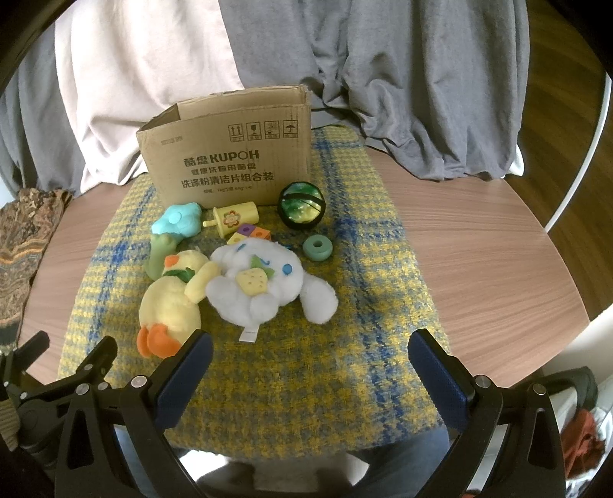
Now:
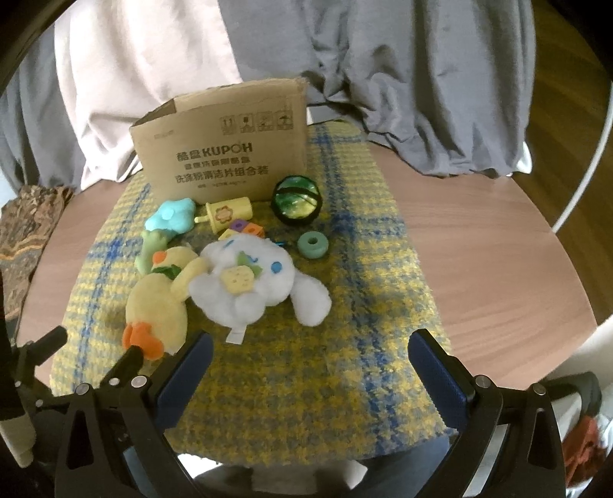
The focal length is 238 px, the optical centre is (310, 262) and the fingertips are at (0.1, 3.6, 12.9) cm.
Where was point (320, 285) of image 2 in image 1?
[327, 285]
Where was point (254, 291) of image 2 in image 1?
[268, 292]
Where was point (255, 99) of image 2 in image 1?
[262, 107]
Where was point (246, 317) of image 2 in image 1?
[263, 317]
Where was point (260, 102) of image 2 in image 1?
[267, 111]
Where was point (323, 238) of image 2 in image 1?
[327, 241]
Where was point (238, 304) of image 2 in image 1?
[254, 305]
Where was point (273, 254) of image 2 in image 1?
[284, 257]
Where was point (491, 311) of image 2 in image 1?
[486, 308]
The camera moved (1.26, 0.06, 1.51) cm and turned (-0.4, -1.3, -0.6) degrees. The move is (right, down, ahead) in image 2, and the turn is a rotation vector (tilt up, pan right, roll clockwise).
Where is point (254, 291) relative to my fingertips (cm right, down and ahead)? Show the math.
Same point in image 1: (268, 292)
Lens distortion: small
With the camera's turn undone = (268, 292) rotated by (0.4, 1.3, 0.6) degrees = (273, 290)
Shift in x = 273 - 254 = 19 px
Pixels from centre = 273 - 310 = -37 px
Depth = (focal length × move right - pixels from centre × move ahead) / shift = (238 × 1.26 - (-37) × 1.51) / 19 = (299.88 - (-55.87)) / 19 = 355.75 / 19 = 18.7 cm
Right of the camera = (x - centre x) × depth / focal length = (254 - 310) × 18.7 / 238 = -4.4 cm
Down from the camera = (y - centre y) × depth / focal length = (291 - 262) × 18.7 / 238 = 2.3 cm
From the fingertips = (right, down, depth) - fingertips = (-4.4, 2.3, 18.7) - (0.1, 3.6, 12.9) = (-4.5, -1.3, 5.8) cm
Would the fingertips close on that exact spot? no
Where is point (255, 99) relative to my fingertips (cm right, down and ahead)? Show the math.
Same point in image 1: (262, 107)
Lens distortion: too large to triangulate
Estimated depth ≈ 19.8 cm
Right of the camera ≈ -5.7 cm
Down from the camera ≈ -17.0 cm
From the fingertips = (right, down, depth) - fingertips = (-5.7, -17.0, 19.8) - (0.1, 3.6, 12.9) = (-5.8, -20.6, 6.9) cm
Would the fingertips close on that exact spot? no
